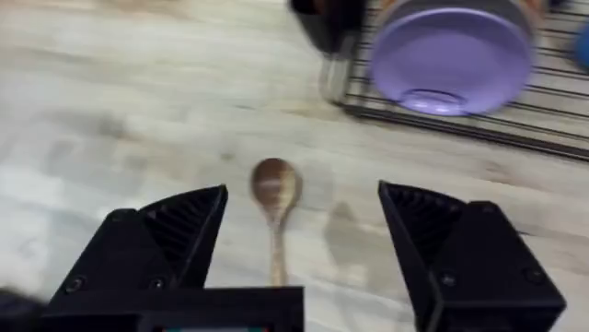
Find the distance between the spot at column 467, row 168 and the camera. In centimeters, please. Roughly is fine.
46 centimeters
Where along the depth axis is the spot at column 140, row 127, counting from the camera in centimeters? Roughly is fine.
57 centimeters
Camera-to-spot at column 202, row 152 range in centimeters? Roughly is fine.
54 centimeters
Tell me how far into the scene the spot at column 349, row 131 sits, measured from the camera. In centimeters, please. Roughly is fine.
50 centimeters
What is the distance between the camera and the spot at column 225, row 121 in centimeters? Roughly is fine.
54 centimeters
